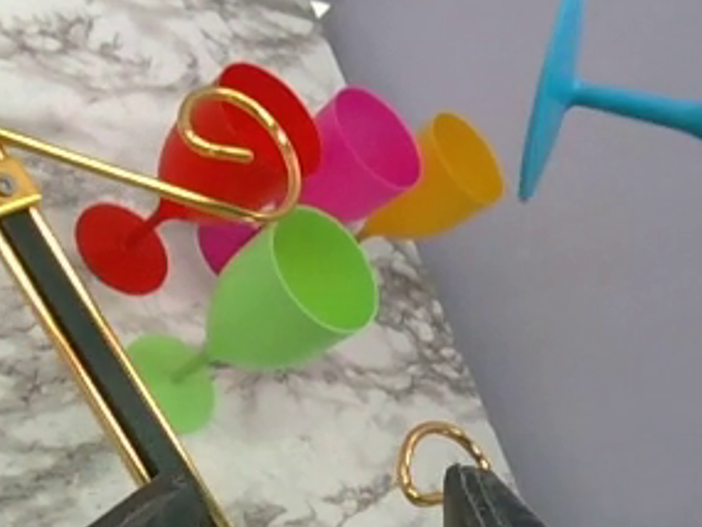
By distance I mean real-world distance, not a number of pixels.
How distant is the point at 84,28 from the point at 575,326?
1.632 feet

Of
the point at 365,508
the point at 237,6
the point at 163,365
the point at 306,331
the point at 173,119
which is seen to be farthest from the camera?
the point at 237,6

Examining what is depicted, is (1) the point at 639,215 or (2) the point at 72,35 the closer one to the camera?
(2) the point at 72,35

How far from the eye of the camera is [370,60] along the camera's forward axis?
1.07m

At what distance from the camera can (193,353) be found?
68.6 cm

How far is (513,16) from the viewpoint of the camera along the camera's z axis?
955 millimetres

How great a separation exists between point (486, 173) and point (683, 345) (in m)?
0.23

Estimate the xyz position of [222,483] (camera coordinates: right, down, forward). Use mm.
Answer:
(-87, 151, 648)

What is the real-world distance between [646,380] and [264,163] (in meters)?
0.43

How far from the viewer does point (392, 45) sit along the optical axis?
1.05m

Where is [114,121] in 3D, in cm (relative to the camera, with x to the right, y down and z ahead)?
(-18.1, -10.7, 75.8)

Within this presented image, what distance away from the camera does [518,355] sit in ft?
3.08

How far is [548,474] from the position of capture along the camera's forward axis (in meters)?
0.91

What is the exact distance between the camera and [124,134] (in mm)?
758

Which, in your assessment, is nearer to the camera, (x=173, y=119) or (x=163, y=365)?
(x=163, y=365)

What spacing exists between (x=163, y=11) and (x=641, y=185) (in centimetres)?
44.8

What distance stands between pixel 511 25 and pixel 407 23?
0.13 meters

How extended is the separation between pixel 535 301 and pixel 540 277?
24 mm

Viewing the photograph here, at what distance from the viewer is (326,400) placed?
2.509ft

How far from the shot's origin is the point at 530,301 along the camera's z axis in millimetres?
930

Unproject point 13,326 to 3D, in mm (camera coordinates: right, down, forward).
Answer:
(-209, 40, 599)

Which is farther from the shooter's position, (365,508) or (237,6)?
(237,6)

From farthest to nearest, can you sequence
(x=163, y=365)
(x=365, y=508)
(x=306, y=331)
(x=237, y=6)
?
(x=237, y=6) > (x=365, y=508) > (x=163, y=365) > (x=306, y=331)
